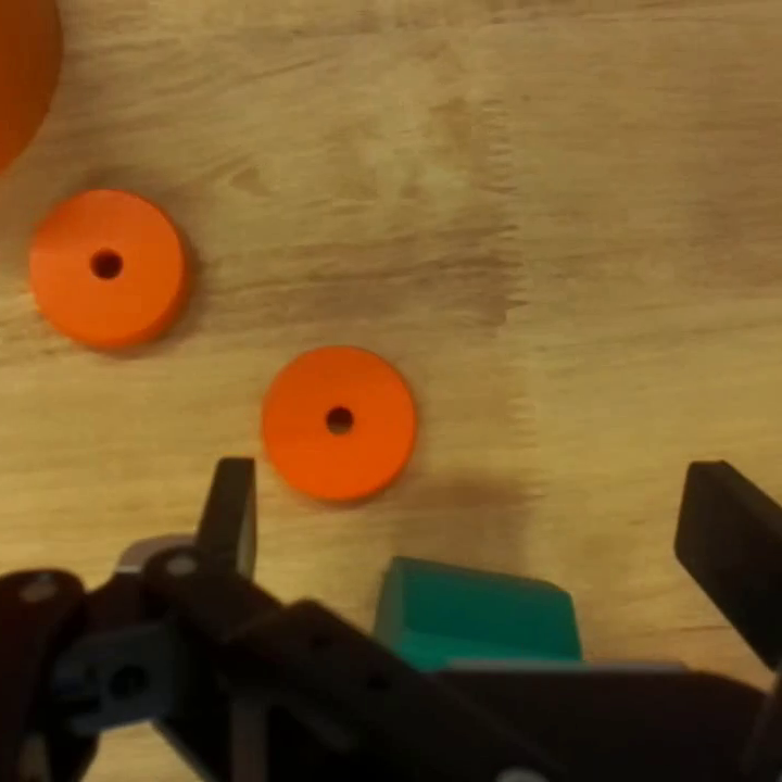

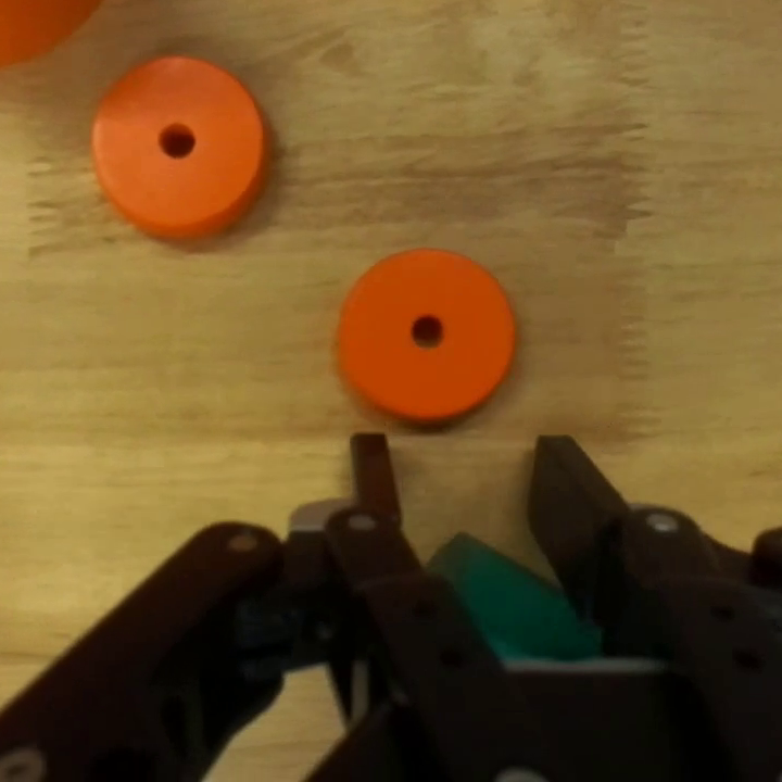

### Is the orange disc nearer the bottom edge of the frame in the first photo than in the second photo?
Yes

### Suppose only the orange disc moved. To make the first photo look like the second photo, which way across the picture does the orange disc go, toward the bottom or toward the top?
Toward the top

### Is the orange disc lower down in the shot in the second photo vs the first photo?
No

